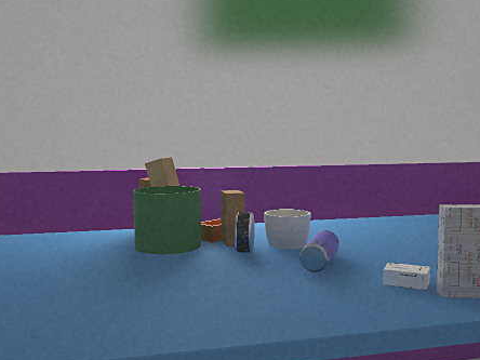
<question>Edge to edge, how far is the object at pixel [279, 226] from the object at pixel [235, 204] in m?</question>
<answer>Around 0.044 m.</answer>
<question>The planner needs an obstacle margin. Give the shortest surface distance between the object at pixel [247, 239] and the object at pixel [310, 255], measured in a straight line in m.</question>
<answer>Around 0.119 m.</answer>
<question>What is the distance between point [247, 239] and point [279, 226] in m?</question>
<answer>Around 0.090 m.</answer>
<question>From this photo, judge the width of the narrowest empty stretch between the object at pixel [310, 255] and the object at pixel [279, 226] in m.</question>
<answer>Around 0.051 m.</answer>
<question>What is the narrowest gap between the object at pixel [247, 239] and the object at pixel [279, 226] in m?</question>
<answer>Around 0.027 m.</answer>
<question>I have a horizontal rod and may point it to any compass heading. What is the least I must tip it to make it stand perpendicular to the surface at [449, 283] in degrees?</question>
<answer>Around 0°.</answer>
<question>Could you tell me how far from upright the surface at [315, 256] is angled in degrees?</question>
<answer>Around 0°.</answer>
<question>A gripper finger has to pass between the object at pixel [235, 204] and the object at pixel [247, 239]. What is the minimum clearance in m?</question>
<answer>Around 0.008 m.</answer>
